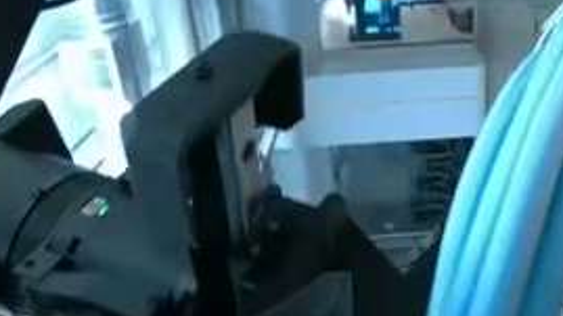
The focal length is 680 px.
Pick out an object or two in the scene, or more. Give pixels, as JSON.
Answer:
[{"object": "coil", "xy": [513, 197]}]

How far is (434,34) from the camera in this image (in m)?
4.970

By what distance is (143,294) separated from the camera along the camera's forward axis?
0.205 meters

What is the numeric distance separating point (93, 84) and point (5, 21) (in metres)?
3.833

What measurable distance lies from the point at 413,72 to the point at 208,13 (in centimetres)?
148.2

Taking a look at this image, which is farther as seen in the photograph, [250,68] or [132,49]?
[132,49]

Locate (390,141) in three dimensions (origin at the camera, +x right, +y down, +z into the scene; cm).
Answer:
(84.4, -12.9, 513.9)

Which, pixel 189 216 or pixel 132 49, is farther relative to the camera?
pixel 132 49

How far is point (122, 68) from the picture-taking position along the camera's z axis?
410.0 centimetres

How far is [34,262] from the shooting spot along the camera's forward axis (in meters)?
0.219

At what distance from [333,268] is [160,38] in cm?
437.8

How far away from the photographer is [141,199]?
0.168m

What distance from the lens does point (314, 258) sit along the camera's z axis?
0.196 meters

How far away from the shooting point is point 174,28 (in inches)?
174.52

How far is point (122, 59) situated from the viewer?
4.101 m

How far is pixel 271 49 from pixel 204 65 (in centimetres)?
1.8

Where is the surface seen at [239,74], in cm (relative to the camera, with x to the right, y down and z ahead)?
(-0.9, -2.0, 17.2)
